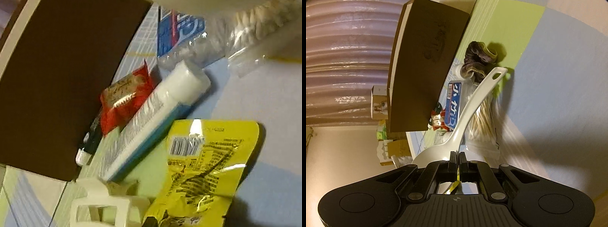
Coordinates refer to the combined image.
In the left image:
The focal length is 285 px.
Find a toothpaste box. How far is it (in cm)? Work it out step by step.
Position in the image: (155, 118)
Edges: (139, 110), (165, 135)
Apparent size = √((165 - 139)² + (135 - 110)²) = 36 px
Real size ≈ 2.7 cm
Depth = focal length × real size / apparent size = 285 × 2.7 / 36 = 21.4 cm
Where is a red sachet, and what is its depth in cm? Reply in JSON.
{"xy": [124, 95], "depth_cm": 24.0}
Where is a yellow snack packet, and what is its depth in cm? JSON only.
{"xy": [204, 179], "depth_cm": 17.3}
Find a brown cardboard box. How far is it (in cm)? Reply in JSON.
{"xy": [71, 57], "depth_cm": 26.3}
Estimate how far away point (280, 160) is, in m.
0.159
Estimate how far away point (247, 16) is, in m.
0.186
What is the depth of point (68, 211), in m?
0.296
